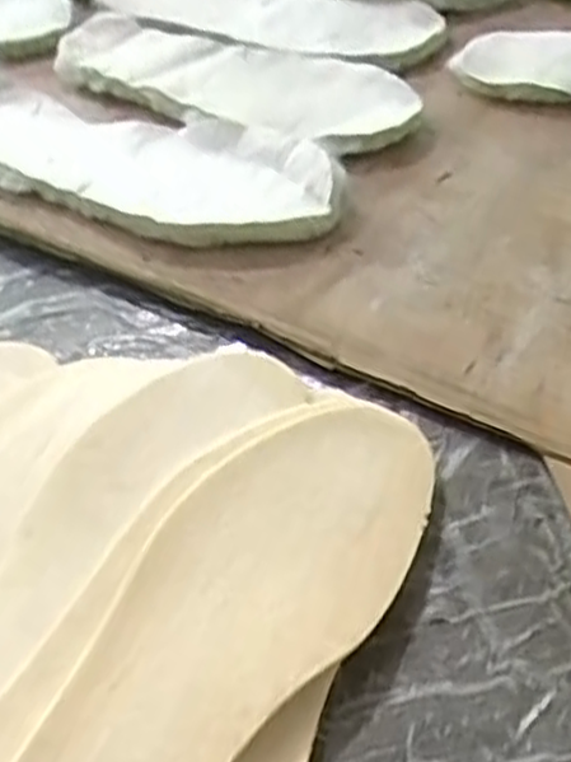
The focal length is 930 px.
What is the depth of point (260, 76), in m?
0.619
